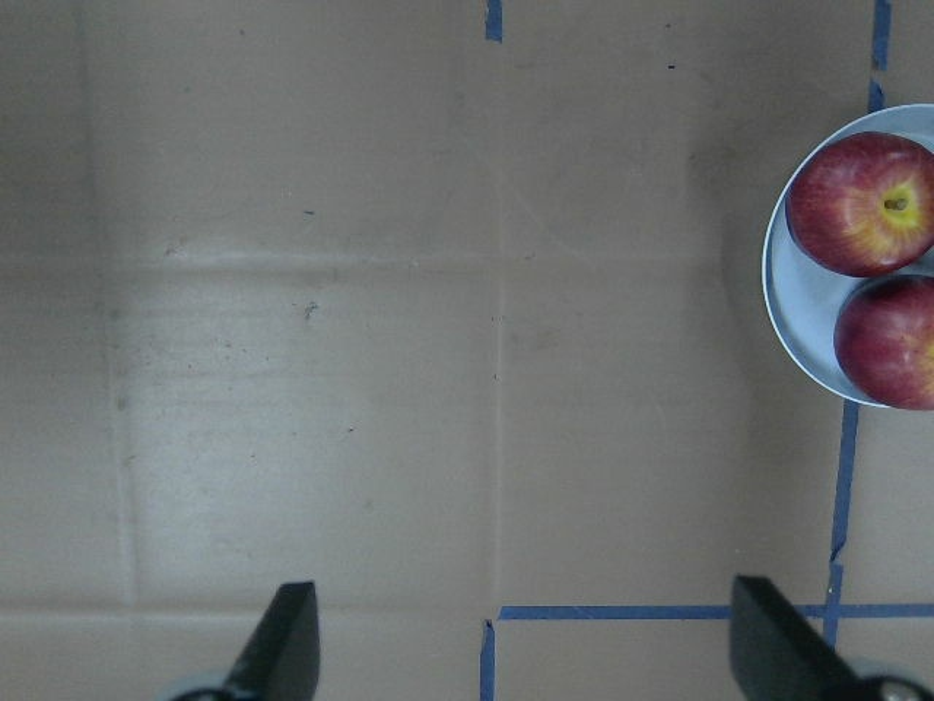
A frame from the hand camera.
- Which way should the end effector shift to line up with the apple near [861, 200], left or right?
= right
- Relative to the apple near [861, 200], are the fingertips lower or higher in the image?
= lower
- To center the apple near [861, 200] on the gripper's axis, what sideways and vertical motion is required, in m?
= right by 0.193 / up by 0.117
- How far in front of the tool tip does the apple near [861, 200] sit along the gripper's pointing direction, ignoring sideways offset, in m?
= 0.211
